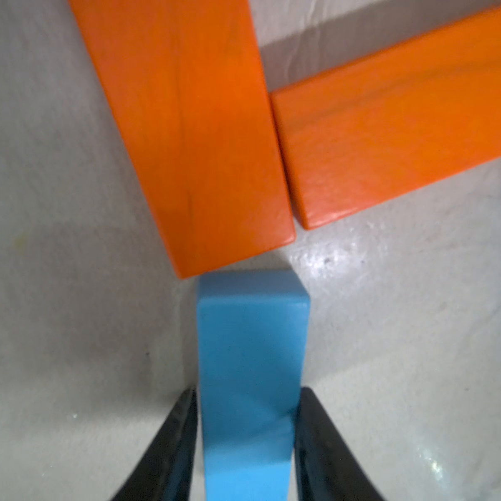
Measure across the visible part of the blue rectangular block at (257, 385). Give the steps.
Actual size ≈ 2.9 cm
Endpoints: (199, 385), (300, 385)
Apparent size = 300 − 199 = 101 px
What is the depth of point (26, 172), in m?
0.068
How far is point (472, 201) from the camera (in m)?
0.083
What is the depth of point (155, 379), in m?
0.094
